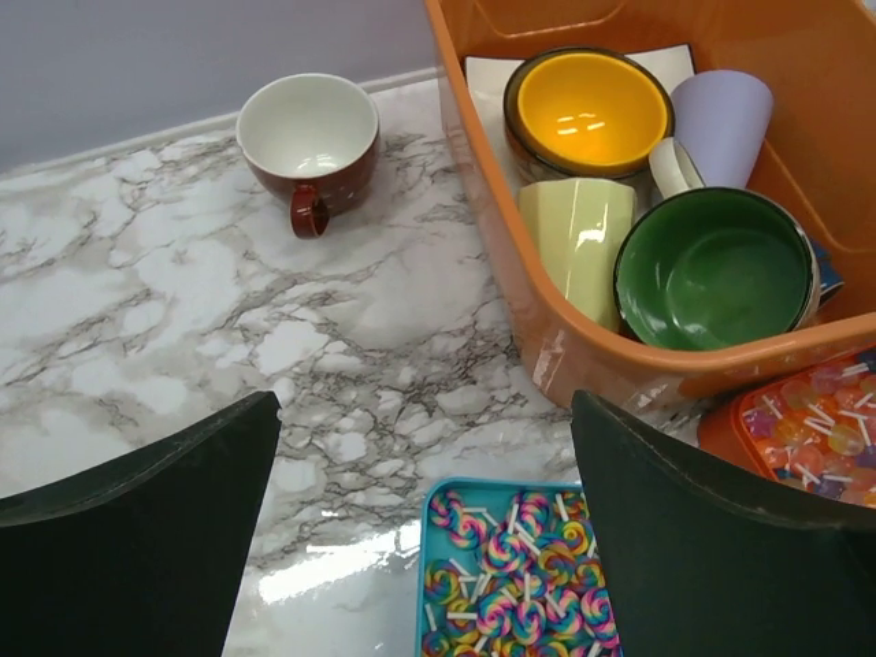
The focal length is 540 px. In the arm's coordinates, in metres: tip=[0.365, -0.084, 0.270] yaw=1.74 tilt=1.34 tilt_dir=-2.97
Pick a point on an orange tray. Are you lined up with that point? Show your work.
Orange tray: pixel (810, 48)
Where the gripper would land if it went straight down: (429, 521)
Gap right in the image ~ 0.273 m
Gap up in the image ~ 0.306 m
Image right, in the arm's axes = (cos(yaw), sin(yaw)) = (cos(1.74), sin(1.74)) = (-0.168, 0.986)
Image up, in the arm's axes = (-sin(yaw), cos(yaw)) = (-0.986, -0.168)
Move = gap right * image right + gap up * image up = 0.273 * (-0.168, 0.986) + 0.306 * (-0.986, -0.168) = (-0.348, 0.218) m
Target = tip + move = (0.365, -0.084) + (-0.348, 0.218) = (0.017, 0.134) m
Length of the move = sqrt((-0.348)**2 + 0.218**2) = 0.411 m
Lined up (within 0.02 m)? 0.411 >= 0.02, so no
